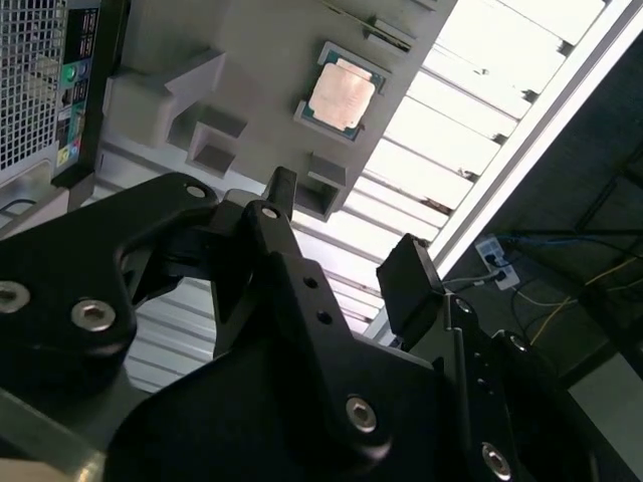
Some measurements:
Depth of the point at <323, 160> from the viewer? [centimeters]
34.7 centimeters

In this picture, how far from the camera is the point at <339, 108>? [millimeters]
313 millimeters

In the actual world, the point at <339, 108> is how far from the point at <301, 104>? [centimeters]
3.0 centimeters

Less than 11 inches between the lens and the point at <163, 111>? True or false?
true

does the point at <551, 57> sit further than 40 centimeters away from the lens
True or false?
false

